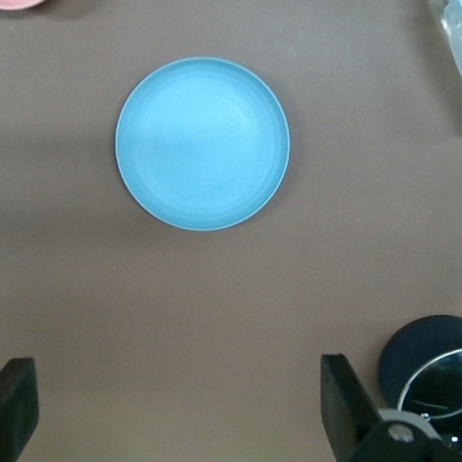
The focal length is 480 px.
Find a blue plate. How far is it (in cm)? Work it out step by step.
Location: (202, 135)
Opposite edges: (116, 143), (289, 143)
Size in the image = 289 − 116 = 173 px
True size ≈ 20.3 cm
Distance from the camera = focal length × true size / size in the image = 480 × 20.3 / 173 = 56.3 cm
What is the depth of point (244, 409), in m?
0.645
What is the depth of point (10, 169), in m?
0.583
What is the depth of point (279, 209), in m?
0.593
